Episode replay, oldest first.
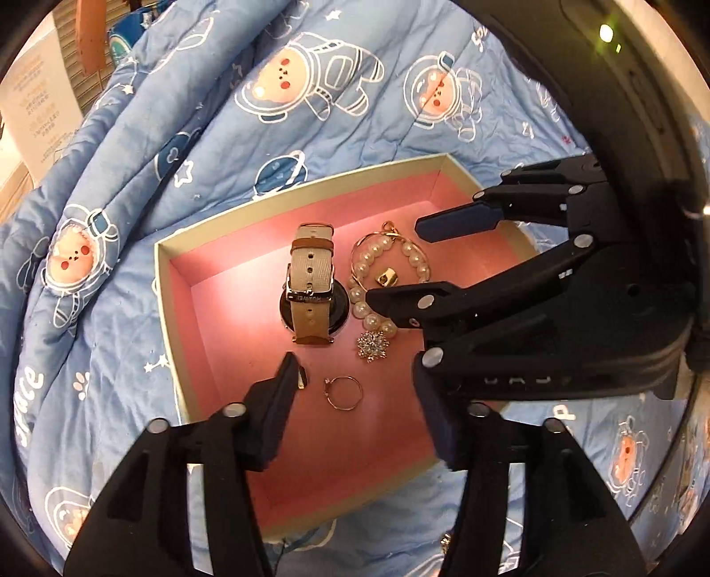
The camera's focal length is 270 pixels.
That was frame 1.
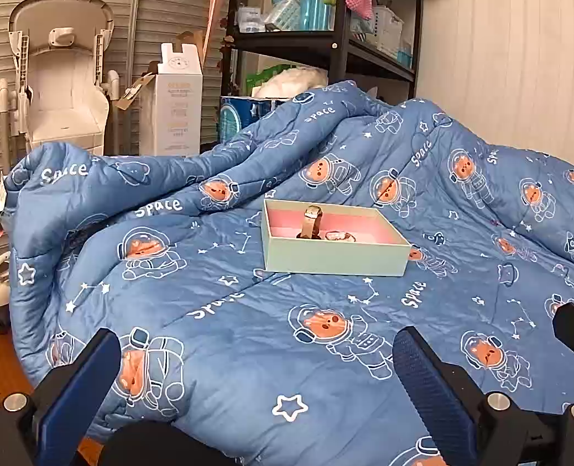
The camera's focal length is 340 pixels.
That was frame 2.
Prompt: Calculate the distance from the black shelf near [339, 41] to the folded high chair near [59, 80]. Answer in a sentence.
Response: As the crow flies, the black shelf near [339, 41] to the folded high chair near [59, 80] is 1.131 m.

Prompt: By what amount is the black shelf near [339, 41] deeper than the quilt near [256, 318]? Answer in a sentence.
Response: Subtracting the depth of the quilt near [256, 318] from that of the black shelf near [339, 41] gives 0.530 m.

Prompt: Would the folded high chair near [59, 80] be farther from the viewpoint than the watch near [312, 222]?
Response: Yes

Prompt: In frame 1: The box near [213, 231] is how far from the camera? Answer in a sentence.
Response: The camera sees the box near [213, 231] at a depth of 0.131 m.

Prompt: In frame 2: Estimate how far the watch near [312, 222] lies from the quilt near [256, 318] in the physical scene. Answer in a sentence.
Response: A string stretched from the quilt near [256, 318] to the watch near [312, 222] would measure 0.203 m.

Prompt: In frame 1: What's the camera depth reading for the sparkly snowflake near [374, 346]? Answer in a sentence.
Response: The camera sees the sparkly snowflake near [374, 346] at a depth of 0.148 m.

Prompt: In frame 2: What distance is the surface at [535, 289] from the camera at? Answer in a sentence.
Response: Seen from the camera, the surface at [535, 289] lies at a depth of 0.445 m.

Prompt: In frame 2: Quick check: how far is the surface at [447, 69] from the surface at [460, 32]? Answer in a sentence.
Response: Measured in 3D, the distance from the surface at [447, 69] to the surface at [460, 32] is 0.203 m.

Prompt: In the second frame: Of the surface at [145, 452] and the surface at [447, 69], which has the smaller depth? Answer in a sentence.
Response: Of the surface at [145, 452] and the surface at [447, 69], the shallower in depth is the surface at [145, 452].

